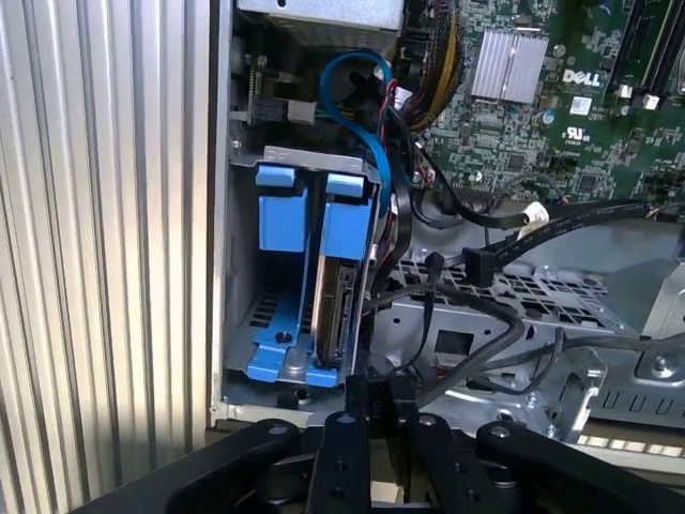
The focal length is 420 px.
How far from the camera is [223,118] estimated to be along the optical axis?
0.172 metres

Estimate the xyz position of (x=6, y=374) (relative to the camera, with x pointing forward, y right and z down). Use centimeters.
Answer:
(42.4, -34.1, 11.4)

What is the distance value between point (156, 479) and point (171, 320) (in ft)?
1.085

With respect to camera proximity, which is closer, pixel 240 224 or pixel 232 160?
pixel 232 160

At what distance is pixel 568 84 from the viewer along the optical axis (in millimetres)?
295

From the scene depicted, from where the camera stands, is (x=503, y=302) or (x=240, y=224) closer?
(x=240, y=224)

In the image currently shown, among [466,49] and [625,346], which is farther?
[466,49]

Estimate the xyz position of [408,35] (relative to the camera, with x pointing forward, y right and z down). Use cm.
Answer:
(28.4, 4.4, -15.3)

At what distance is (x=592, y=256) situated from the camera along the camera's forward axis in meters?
0.353

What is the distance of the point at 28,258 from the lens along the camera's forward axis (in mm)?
379

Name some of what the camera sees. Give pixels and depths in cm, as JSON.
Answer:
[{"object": "disk", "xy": [334, 313], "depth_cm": 22.2}, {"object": "perforated grey panel", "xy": [535, 303], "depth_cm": 30.1}, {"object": "motherboard", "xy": [557, 96], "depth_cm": 29.9}]

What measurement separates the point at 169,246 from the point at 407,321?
0.221 metres

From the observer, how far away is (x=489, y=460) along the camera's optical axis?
101mm

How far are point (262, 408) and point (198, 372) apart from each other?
42 mm

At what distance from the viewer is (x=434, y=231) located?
0.348 m

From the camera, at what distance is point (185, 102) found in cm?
32.8

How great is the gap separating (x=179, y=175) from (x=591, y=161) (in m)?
0.323

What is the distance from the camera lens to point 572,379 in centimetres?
24.3
